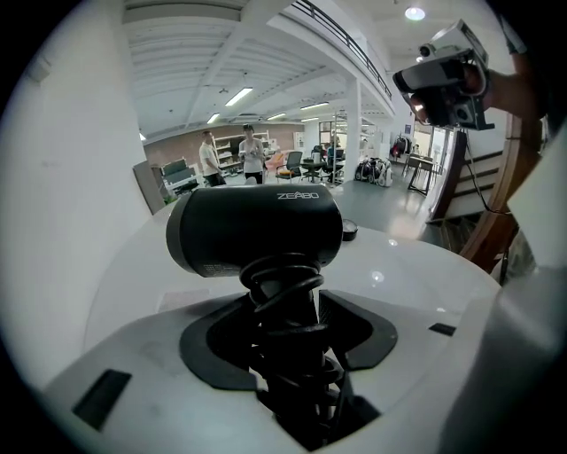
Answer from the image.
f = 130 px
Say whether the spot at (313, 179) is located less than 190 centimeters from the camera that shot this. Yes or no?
No
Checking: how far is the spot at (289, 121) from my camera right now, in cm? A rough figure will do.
Roughly 537 centimeters.
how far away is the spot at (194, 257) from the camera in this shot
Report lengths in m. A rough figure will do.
The depth is 0.10 meters.
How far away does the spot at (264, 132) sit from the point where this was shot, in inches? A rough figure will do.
Looks like 214 inches.
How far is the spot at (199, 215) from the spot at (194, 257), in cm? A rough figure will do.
Around 4 centimeters.
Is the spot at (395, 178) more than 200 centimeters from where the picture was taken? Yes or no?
Yes
